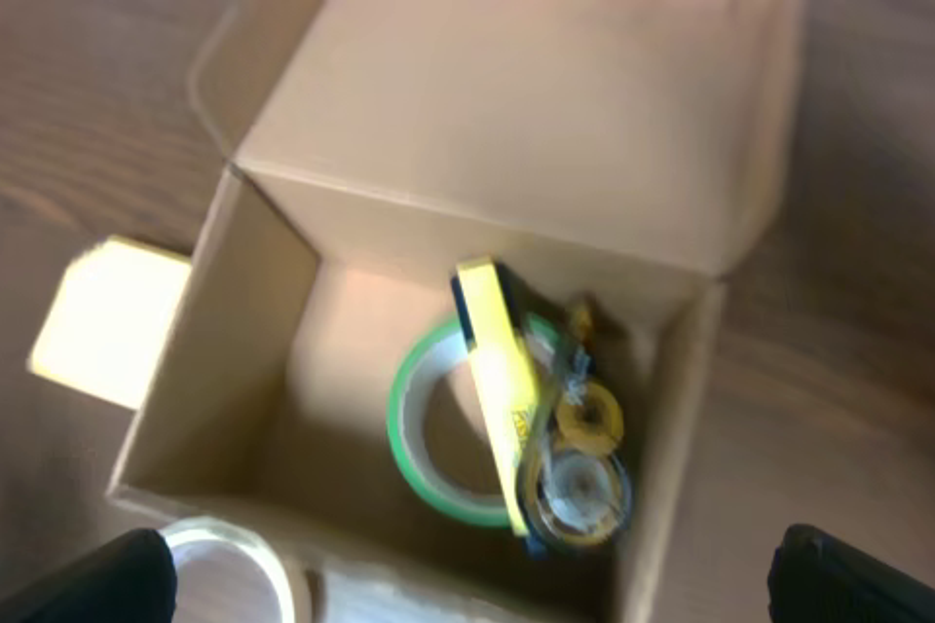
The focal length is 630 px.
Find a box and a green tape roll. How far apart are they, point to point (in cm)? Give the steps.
Box: pixel (546, 135), depth: about 24.0 cm
Green tape roll: pixel (439, 353), depth: about 28.9 cm
Gap in the image plane: about 9.4 cm
Depth gap = 28.9 - 24.0 = 4.9 cm
Distance = sqrt(gap in the image plane^2 + depth gap^2) = sqrt(9.4^2 + 4.9^2) = 10.6 cm
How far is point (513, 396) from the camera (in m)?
0.248
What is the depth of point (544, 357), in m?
0.268
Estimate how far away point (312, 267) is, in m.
0.333
